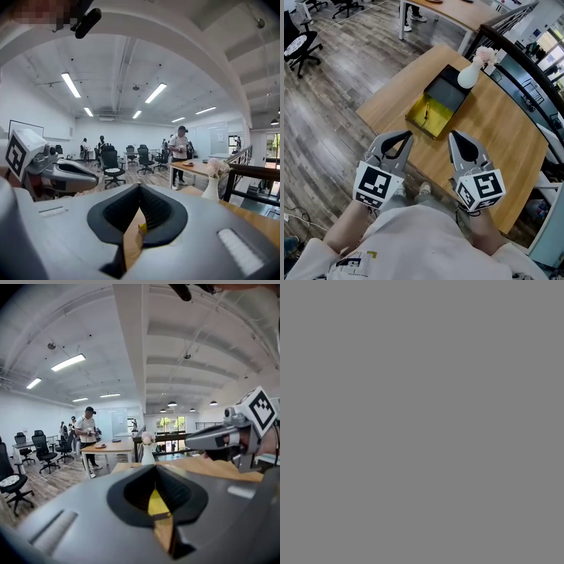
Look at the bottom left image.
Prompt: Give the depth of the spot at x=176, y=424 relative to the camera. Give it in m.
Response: The spot at x=176, y=424 sits about 5.67 m away.

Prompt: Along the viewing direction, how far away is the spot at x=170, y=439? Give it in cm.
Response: It's roughly 99 cm from the lens.

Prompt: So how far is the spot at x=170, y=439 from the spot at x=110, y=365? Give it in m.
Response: Straight line: 3.84 m.

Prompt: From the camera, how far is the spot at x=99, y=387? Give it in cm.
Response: I'd estimate 476 cm.

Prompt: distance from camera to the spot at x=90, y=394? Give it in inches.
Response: The depth is 219 in.

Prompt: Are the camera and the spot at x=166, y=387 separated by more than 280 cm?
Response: yes

